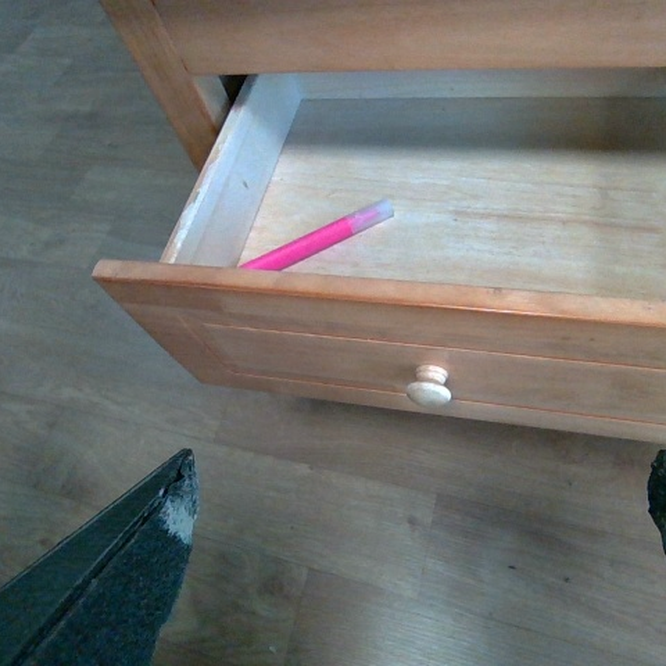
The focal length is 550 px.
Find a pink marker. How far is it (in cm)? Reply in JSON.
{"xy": [297, 250], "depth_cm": 40.8}
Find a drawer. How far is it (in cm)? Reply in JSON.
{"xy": [580, 253], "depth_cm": 37.5}
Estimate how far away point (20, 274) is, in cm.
89.8
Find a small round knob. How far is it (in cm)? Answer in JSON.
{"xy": [426, 391], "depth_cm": 30.0}
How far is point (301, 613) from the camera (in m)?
0.573
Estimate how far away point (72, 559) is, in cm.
7.0
